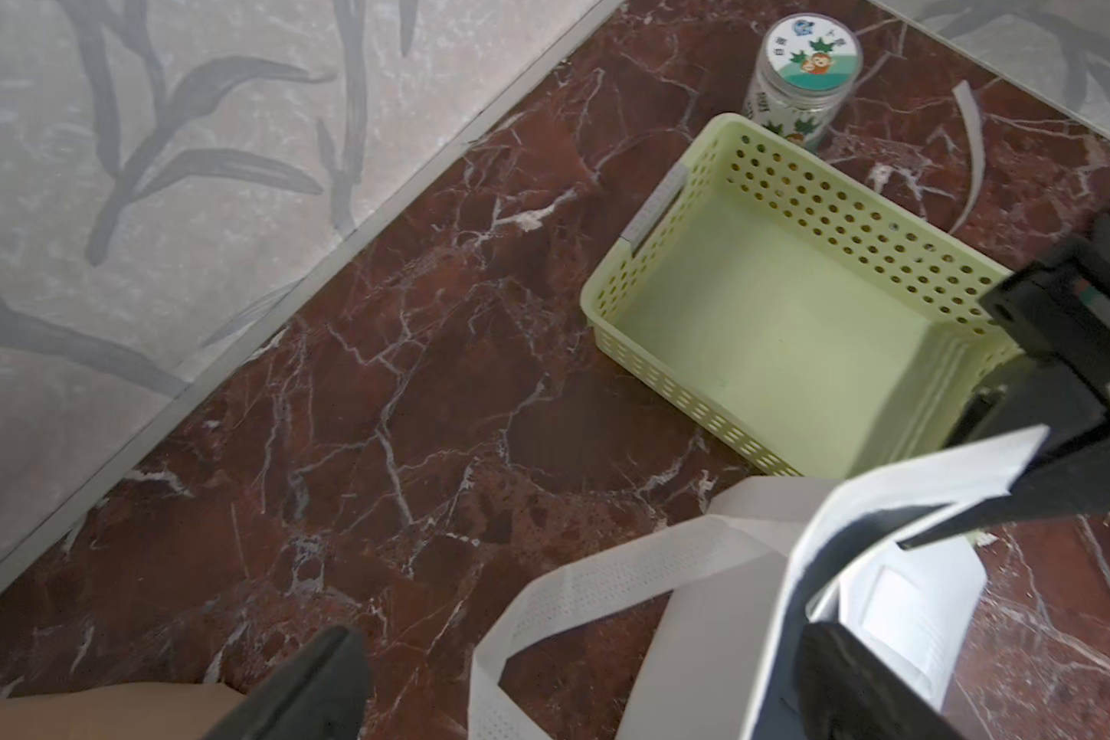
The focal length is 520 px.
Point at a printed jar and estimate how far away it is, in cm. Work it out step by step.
Position in the image: (809, 59)
Opposite edges: (759, 53), (845, 97)
Span in the image = sqrt((845 - 759)^2 + (97 - 53)^2) = 97 px
Real span: about 8.0 cm
Distance from the camera = focal length * real span / span in the image = 520 * 8.0 / 97 = 42.9 cm
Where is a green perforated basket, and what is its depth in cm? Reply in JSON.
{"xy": [778, 298], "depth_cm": 46.2}
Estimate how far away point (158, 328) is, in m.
0.426
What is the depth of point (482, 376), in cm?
45.4
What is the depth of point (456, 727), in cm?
37.3
